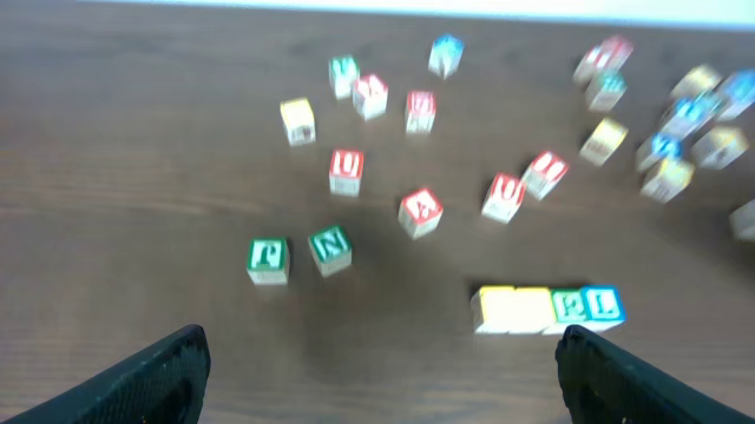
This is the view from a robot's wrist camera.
**Question:** Set the gripper width for the green-lettered cube seen at (x=266, y=260): how wide is it, in centimeters? Use a full sentence.
**Answer:** From the image, the width of the green-lettered cube seen at (x=266, y=260) is estimated at 3.4 centimeters.

